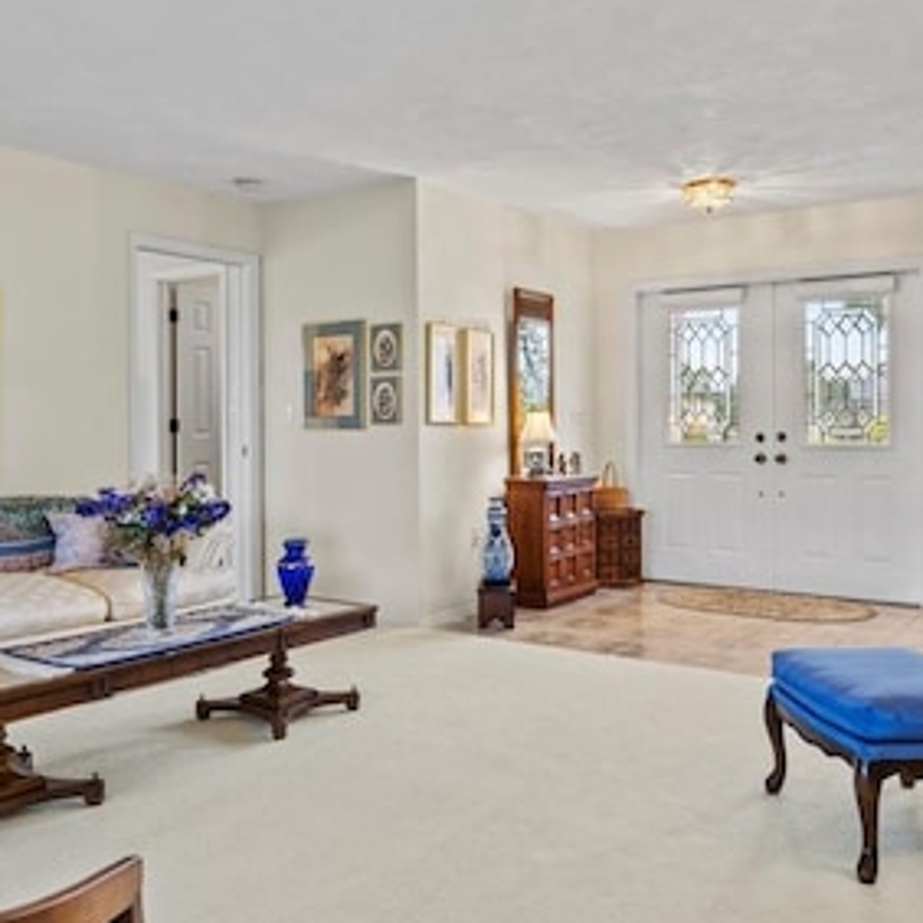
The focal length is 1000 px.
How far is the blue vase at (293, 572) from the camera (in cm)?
487.1
